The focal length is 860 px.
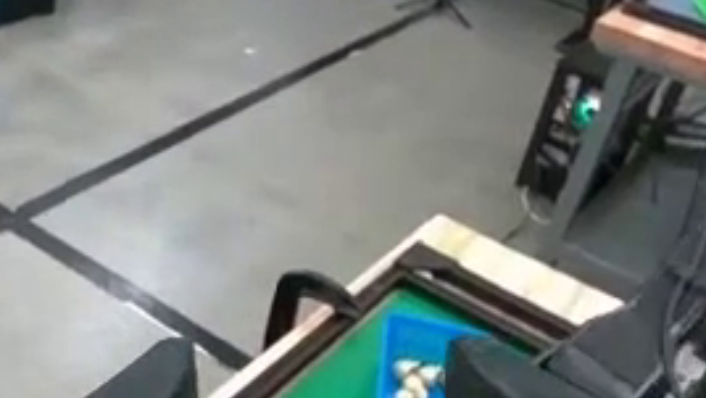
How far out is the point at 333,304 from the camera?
960 mm

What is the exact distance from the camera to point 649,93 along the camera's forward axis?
283.1 centimetres

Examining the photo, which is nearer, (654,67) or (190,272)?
(654,67)

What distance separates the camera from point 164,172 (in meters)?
2.752

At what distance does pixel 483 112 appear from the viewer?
3646mm

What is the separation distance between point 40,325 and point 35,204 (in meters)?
0.563

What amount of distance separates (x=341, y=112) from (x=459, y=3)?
5.602 feet

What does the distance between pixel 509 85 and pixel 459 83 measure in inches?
9.37

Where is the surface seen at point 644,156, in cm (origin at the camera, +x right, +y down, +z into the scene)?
(96.5, -13.8, 301.9)

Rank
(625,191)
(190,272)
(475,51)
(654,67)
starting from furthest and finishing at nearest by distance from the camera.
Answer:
(475,51) > (625,191) > (190,272) > (654,67)

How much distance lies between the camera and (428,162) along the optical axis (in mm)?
3156

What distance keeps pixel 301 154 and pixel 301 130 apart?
0.618ft

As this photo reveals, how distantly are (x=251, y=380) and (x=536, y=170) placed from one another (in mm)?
2301

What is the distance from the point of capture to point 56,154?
2.715 meters

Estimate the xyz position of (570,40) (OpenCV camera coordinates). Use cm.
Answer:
(107.7, -79.5, 451.3)

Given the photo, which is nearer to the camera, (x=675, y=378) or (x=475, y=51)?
(x=675, y=378)

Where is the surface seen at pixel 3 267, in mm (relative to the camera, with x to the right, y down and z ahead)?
(-933, 182, 2173)

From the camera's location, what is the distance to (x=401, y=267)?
105.1cm

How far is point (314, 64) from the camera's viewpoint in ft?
12.367

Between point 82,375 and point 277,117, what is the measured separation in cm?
156.0

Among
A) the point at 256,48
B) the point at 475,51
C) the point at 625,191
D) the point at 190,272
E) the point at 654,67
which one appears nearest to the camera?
the point at 654,67

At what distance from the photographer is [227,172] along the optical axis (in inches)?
111.39

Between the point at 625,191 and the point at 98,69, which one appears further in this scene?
the point at 98,69
